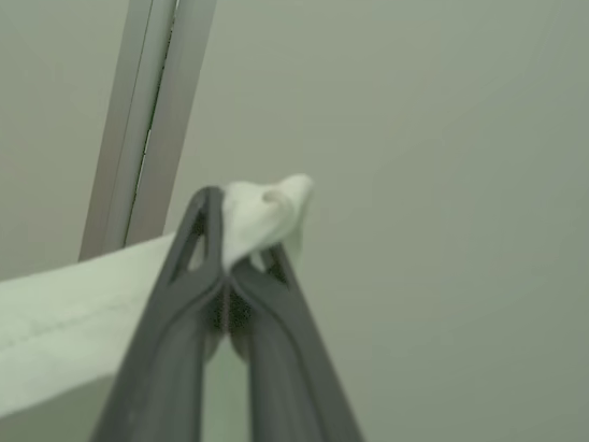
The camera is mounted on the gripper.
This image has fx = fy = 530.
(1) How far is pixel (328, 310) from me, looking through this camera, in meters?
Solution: It's roughly 0.472 meters from the lens.
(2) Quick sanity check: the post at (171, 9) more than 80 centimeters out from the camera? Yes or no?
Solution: no
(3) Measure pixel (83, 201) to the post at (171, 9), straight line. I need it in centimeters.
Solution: 18.7 centimeters
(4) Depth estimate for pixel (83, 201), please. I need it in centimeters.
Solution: 45.2 centimeters from the camera.
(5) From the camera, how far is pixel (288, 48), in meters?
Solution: Roughly 0.430 meters.
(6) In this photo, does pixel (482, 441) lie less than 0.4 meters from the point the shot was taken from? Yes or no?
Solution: no
